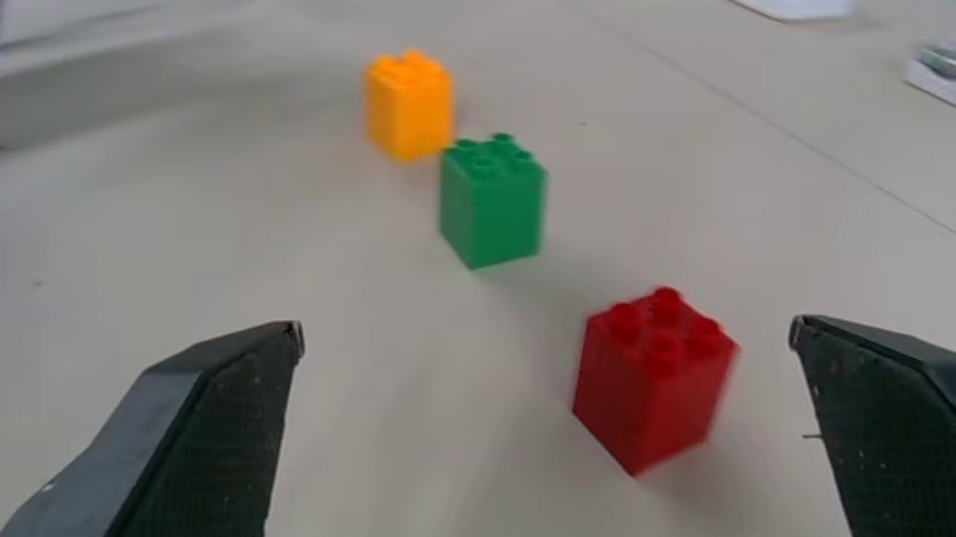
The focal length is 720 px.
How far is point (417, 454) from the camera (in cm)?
20.1
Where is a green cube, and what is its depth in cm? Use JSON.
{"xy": [494, 182], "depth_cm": 25.6}
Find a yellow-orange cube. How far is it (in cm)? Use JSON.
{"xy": [408, 86], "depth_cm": 31.8}
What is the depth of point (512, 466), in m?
0.201
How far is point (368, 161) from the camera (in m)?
0.335
